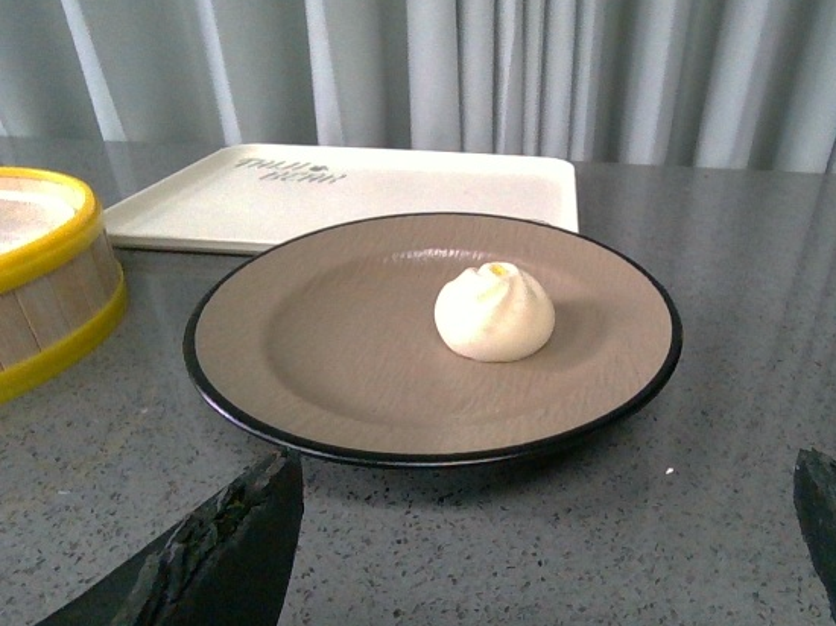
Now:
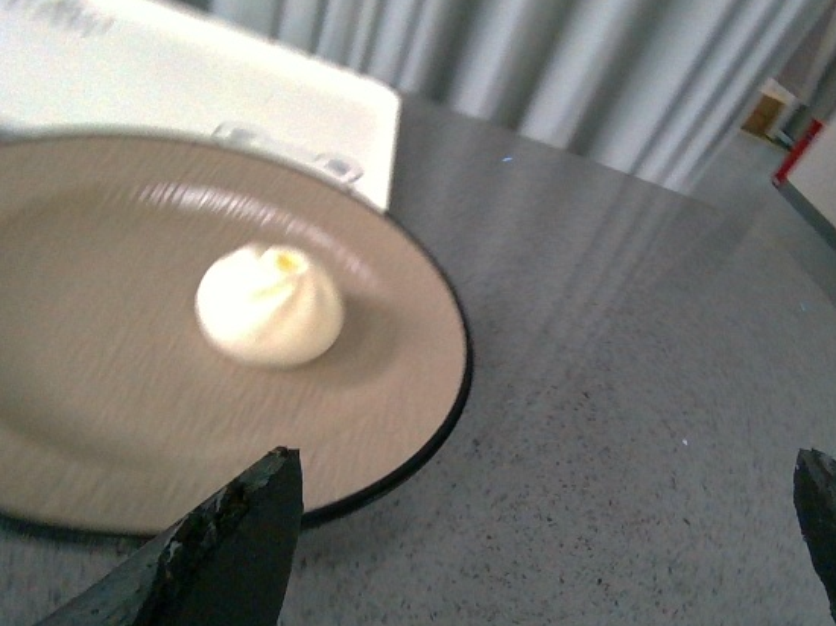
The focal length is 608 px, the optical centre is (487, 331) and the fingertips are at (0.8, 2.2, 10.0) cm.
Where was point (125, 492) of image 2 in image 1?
[404, 438]
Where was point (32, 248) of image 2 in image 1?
[316, 309]
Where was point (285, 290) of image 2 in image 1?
[501, 291]
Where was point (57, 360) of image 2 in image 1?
[344, 374]
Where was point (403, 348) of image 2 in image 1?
[613, 328]
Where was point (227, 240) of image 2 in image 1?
[452, 277]
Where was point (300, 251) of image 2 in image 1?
[509, 263]
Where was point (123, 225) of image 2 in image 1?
[374, 284]
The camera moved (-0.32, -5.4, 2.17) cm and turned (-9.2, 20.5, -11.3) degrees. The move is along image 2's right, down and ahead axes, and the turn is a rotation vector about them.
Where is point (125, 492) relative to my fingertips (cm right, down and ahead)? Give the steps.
Same point in image 1: (404, 438)
Lens distortion: small
Corrected for the turn = (404, 438) rotated by (9.2, -20.5, 11.3) degrees = (151, 303)
Parallax in y = 303 - 492 = -189 px
Pixels from centre = 303 - 331 = -28 px
Depth = (focal length × move down - pixels from centre × move ahead) / parallax = (608 × (-5.4) - (-28) × 2.17) / (-189) = (-3283.2 - (-60.76)) / (-189) = -3222.44 / (-189) = 17.0 cm
Right of the camera ≈ -10.3 cm
Down from the camera ≈ 4.6 cm
From the fingertips = (right, down, depth) - fingertips = (-10.3, 4.6, 17.0) - (0.8, 2.2, 10.0) = (-11.1, 2.4, 7.0) cm
Is that point where the fingertips would close? no
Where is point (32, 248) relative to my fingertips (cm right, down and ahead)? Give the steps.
Same point in image 1: (316, 309)
Lens distortion: small
Corrected for the turn = (316, 309) rotated by (9.2, -20.5, 11.3) degrees = (55, 130)
Parallax in y = 130 - 248 = -118 px
Pixels from centre = 130 - 331 = -201 px
Depth = (focal length × move down - pixels from centre × move ahead) / parallax = (608 × (-5.4) - (-201) × 2.17) / (-118) = (-3283.2 - (-436.17)) / (-118) = -2847.03 / (-118) = 24.1 cm
Right of the camera ≈ -18.3 cm
Down from the camera ≈ -3.3 cm
From the fingertips = (right, down, depth) - fingertips = (-18.3, -3.3, 24.1) - (0.8, 2.2, 10.0) = (-19.1, -5.5, 14.1) cm
Is that point where the fingertips would close? no
